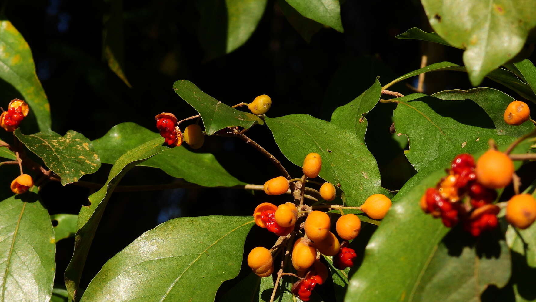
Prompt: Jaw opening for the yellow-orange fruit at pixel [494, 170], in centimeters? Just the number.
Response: 1.1

